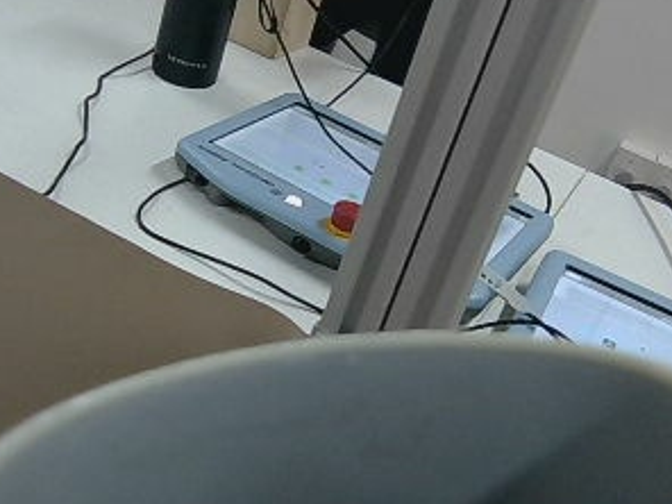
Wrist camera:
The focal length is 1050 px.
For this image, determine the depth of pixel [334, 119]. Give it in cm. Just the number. 102.6
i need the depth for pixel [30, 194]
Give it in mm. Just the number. 623
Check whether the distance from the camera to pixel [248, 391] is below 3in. No.
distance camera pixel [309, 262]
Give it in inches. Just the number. 33.4
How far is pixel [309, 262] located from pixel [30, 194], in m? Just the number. 0.281
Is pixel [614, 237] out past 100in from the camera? No.
